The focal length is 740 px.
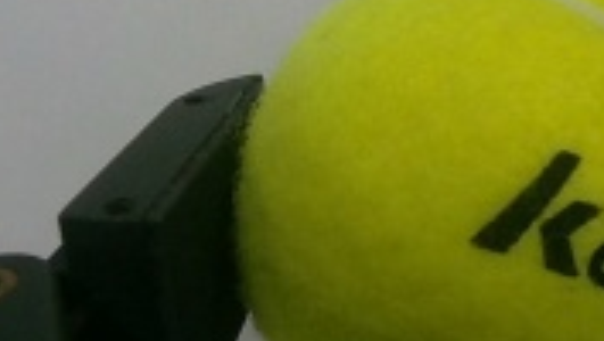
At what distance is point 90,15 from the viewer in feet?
0.48

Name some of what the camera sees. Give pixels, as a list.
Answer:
- ball (537, 226)

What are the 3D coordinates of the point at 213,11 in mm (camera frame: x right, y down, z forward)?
(-15, -29, 141)

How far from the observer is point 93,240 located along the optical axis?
73 mm

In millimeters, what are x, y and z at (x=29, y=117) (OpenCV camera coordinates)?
(-48, -10, 147)

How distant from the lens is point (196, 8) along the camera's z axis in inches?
5.61

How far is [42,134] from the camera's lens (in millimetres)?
146

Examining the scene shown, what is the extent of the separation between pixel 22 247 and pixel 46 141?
0.02 metres

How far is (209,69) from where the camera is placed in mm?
139

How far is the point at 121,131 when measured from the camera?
0.14 meters

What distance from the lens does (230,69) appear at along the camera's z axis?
13.8 centimetres

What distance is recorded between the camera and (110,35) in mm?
146
